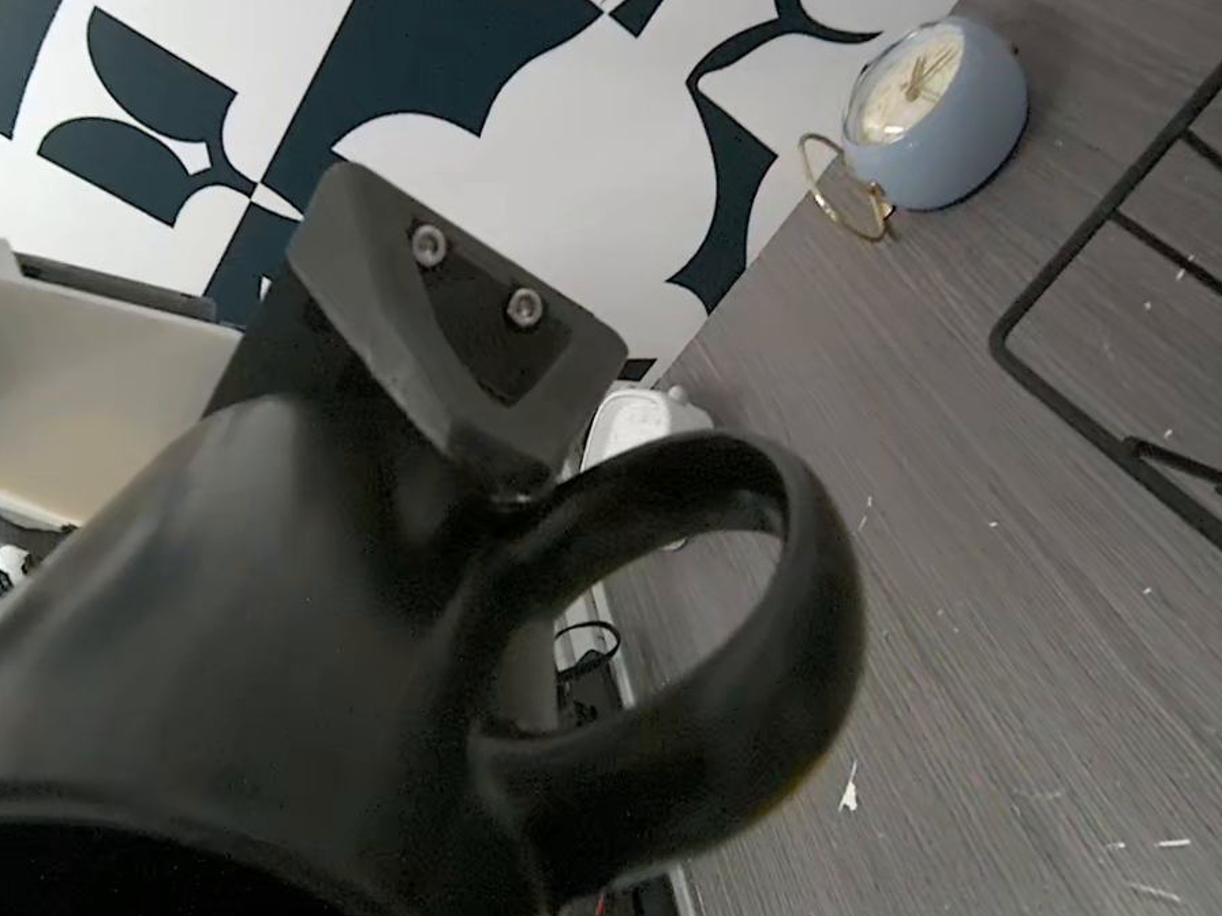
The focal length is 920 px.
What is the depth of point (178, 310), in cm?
20.1
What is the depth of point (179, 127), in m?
0.58
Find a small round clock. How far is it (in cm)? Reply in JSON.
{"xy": [937, 112], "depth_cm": 44.6}
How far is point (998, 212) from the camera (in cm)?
45.7
